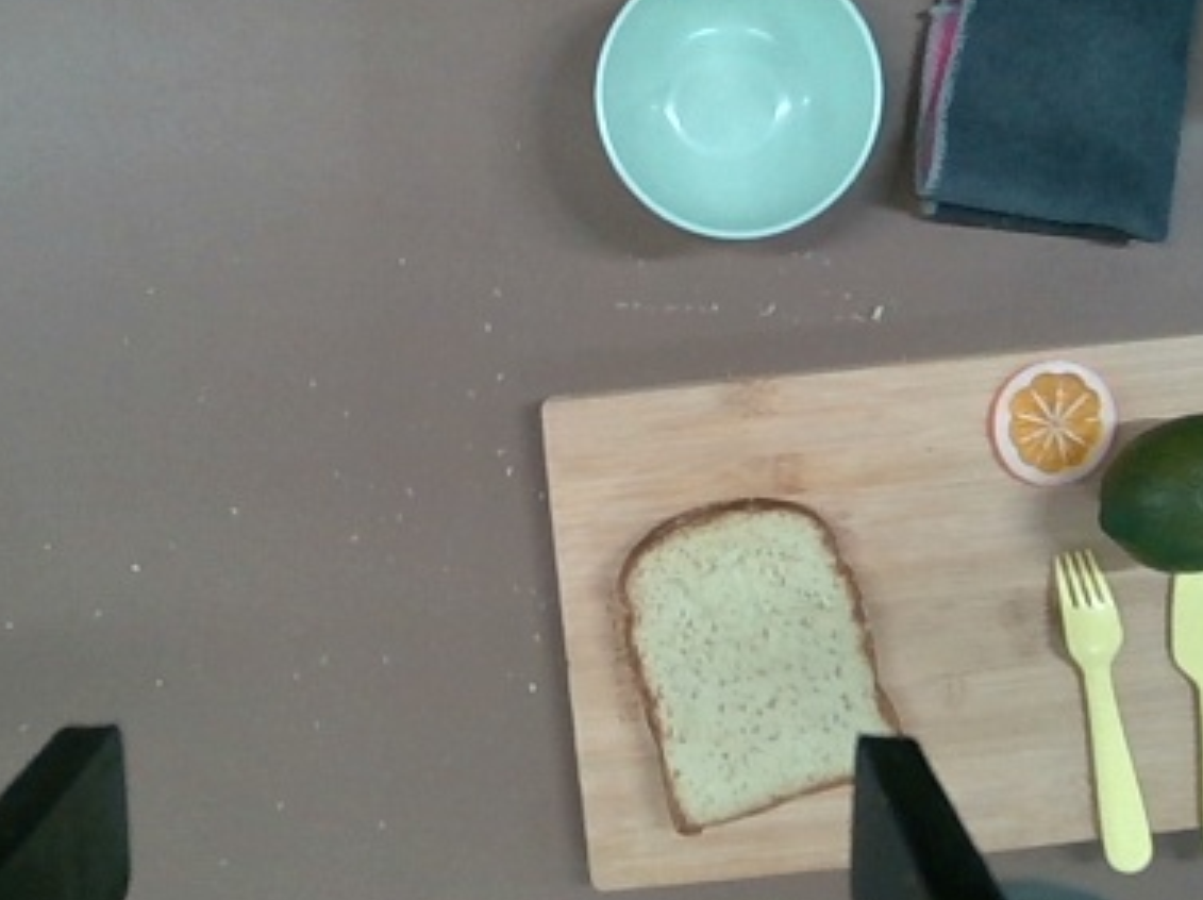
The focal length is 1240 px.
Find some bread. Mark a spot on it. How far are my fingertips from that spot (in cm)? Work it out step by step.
Where the fingertips would meet: pixel (501, 764), depth ≈ 16.4 cm
Bread: pixel (748, 636), depth ≈ 55.8 cm
Forward = object depth - fingertip depth = 55.8 - 16.4 = 39.4 cm
Right of the fingertips ≈ 8.6 cm
Down from the fingertips ≈ 8.6 cm
Straight-line distance = sqrt(forward^2 + right^2 + down^2) = sqrt(39.4^2 + 8.6^2 + 8.6^2) = 41.2 cm
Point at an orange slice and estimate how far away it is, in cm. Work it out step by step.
Pixel: (1054, 413)
Opposite edges: (990, 422), (1115, 422)
Size in the image = 1115 - 990 = 125 px
True size ≈ 5.7 cm
Distance = focal length * true size / size in the image = 1240 * 5.7 / 125 = 56.5 cm
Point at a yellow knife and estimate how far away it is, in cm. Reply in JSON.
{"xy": [1195, 595], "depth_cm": 57.1}
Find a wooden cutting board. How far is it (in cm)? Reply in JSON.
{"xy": [946, 540], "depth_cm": 57.3}
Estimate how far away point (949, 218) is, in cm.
57.3
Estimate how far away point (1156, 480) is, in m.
0.520
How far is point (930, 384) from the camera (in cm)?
56.7
